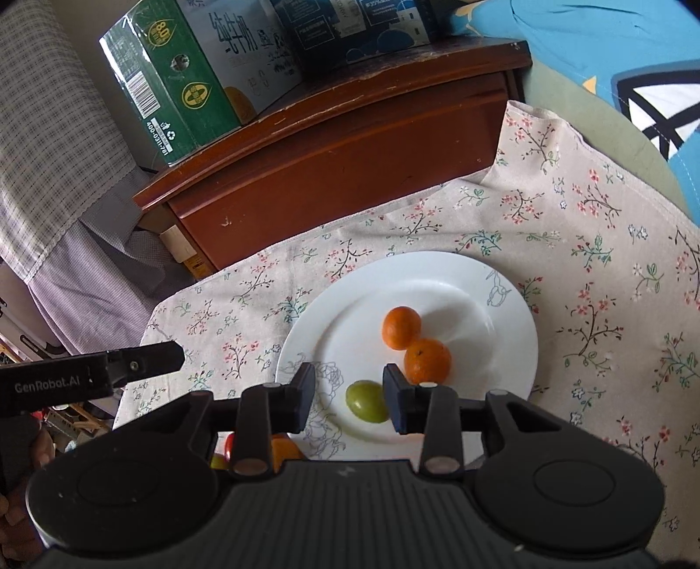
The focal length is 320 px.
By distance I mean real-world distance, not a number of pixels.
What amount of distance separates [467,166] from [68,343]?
0.835 metres

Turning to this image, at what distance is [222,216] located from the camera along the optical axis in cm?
38.2

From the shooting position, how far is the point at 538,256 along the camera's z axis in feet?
0.828

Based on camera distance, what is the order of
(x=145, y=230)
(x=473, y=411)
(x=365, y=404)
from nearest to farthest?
1. (x=473, y=411)
2. (x=365, y=404)
3. (x=145, y=230)

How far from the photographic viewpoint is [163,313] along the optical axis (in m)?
0.434

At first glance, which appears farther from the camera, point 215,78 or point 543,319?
point 215,78

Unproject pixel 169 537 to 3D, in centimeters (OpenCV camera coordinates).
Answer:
(-2.7, 3.8, 3.4)

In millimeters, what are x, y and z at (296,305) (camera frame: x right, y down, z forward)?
(-50, 12, 337)

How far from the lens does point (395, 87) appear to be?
0.878 feet

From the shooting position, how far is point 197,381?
0.318 meters

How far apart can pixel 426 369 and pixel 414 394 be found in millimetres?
110

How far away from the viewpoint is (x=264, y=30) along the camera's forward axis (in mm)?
370

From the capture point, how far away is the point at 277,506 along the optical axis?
46mm

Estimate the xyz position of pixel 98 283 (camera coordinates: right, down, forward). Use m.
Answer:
(-0.471, -0.021, 0.492)

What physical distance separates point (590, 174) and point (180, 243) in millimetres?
618

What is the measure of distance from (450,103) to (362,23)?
257 millimetres

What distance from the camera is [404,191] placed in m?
0.369

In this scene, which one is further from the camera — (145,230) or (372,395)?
(145,230)

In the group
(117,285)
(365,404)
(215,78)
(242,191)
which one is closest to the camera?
(365,404)

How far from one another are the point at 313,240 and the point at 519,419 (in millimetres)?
344

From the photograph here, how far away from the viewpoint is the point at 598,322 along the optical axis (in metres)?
0.192

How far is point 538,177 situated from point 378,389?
0.280 m
